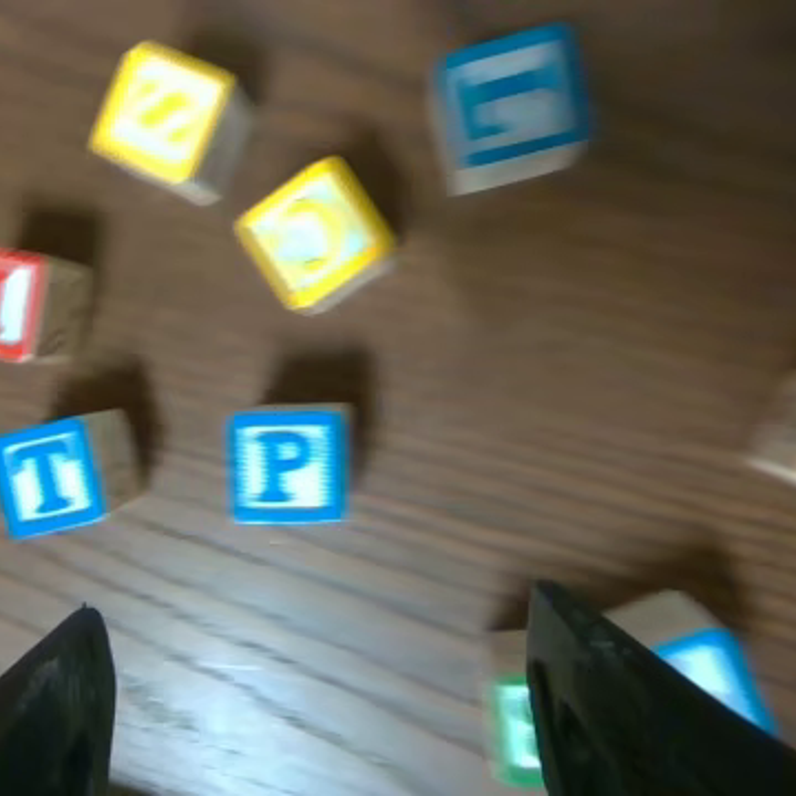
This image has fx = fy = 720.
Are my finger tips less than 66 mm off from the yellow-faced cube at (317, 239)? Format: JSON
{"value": false}
